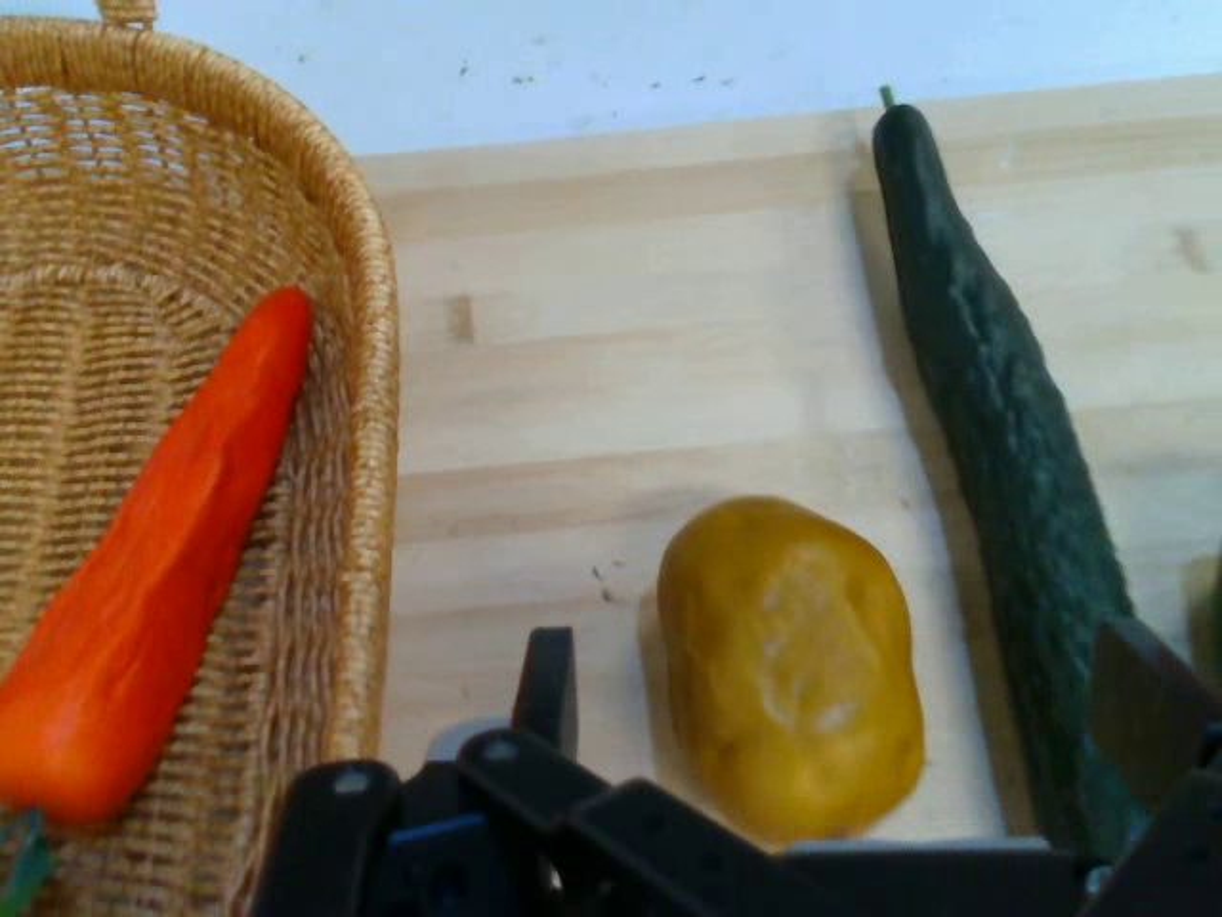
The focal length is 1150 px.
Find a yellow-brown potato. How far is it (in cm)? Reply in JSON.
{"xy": [795, 658], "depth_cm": 27.2}
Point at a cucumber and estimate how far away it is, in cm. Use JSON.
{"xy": [1003, 449], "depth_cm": 32.2}
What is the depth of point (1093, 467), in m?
0.35
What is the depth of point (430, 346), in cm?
38.7
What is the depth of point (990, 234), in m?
0.40
